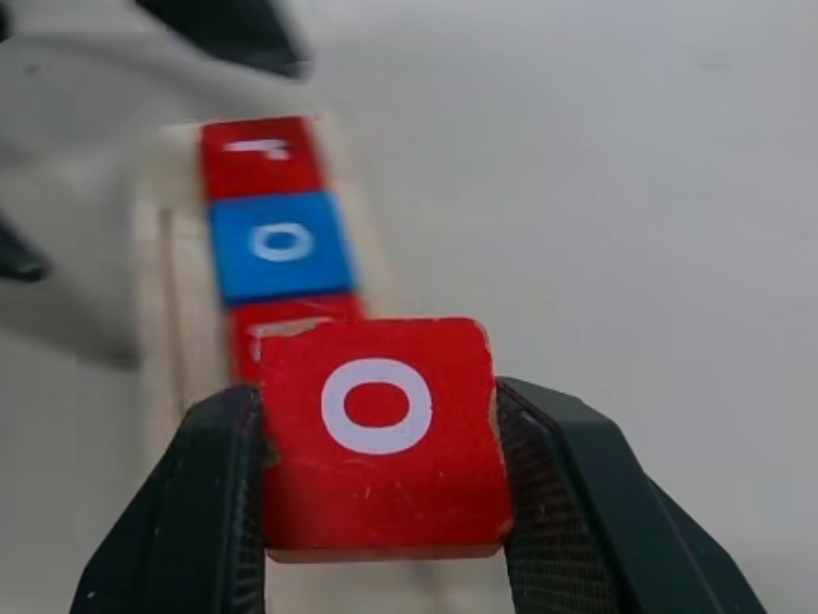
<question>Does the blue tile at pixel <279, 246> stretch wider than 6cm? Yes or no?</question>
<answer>no</answer>
